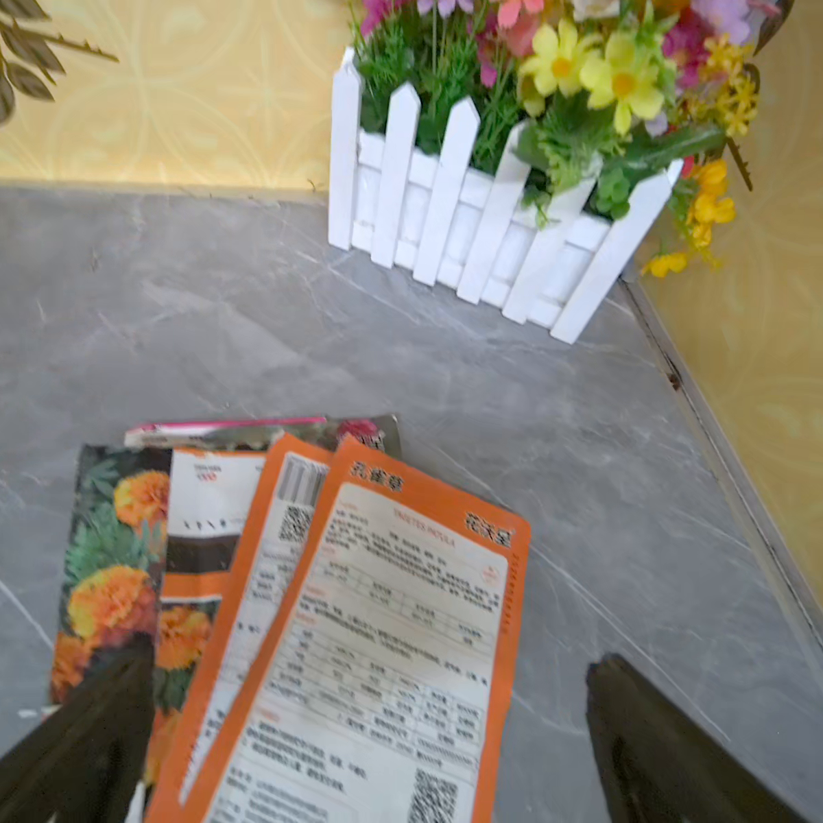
Input: Report the depth value at the seed bags seen at (332, 605). (in metres) Return JSON.
Output: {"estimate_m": 0.21}
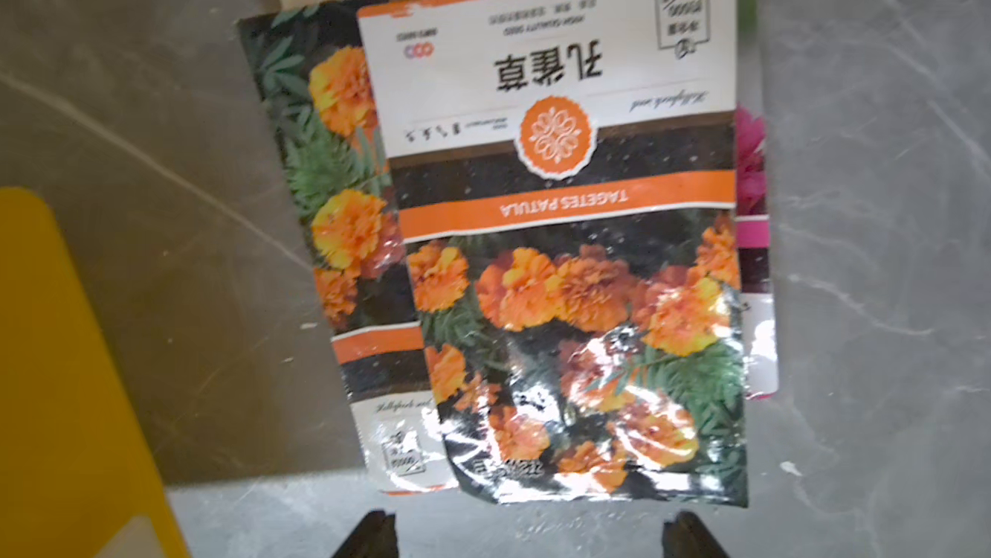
Input: Report the depth value at the top bag seen at (573, 236). (in metres) Return JSON.
Output: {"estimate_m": 0.17}
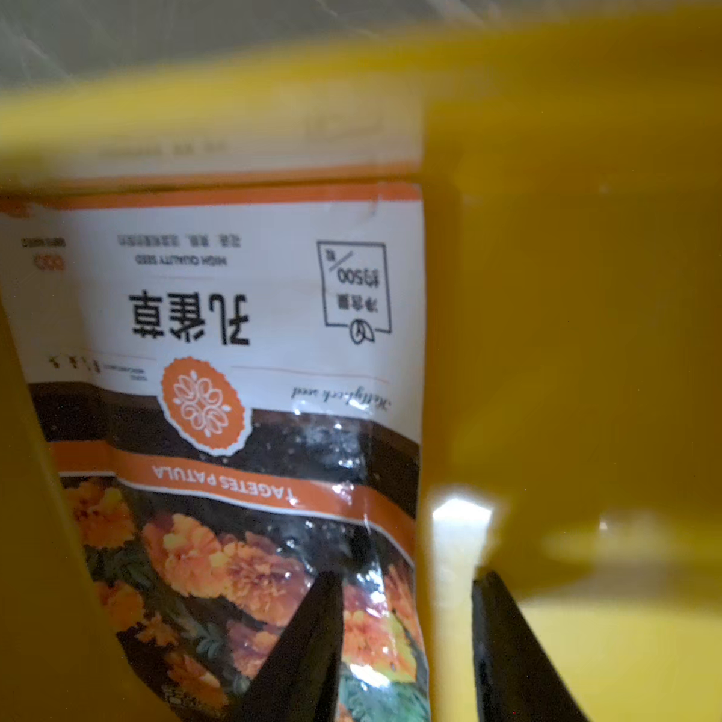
Input: Report the depth value at the marigold bag seen at (234, 375). (in metres) Return JSON.
Output: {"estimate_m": 0.10}
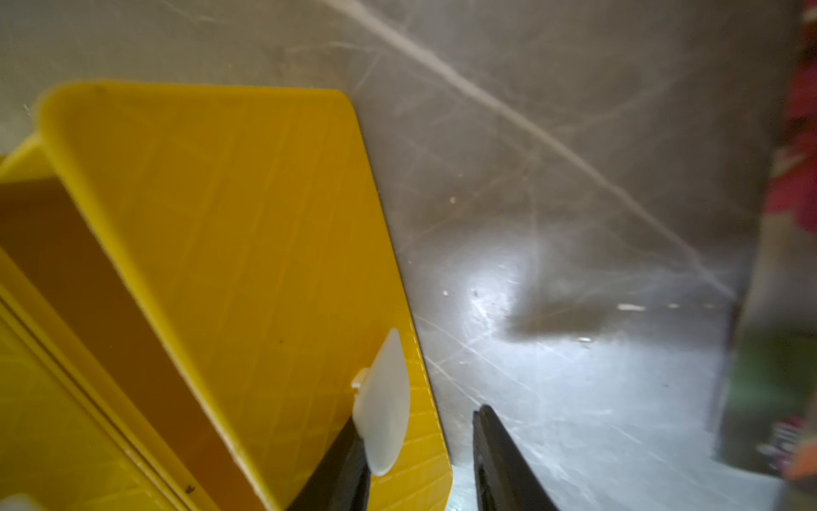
Input: Report the depth value at the white knob. (in metres) Return JSON.
Output: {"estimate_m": 0.10}
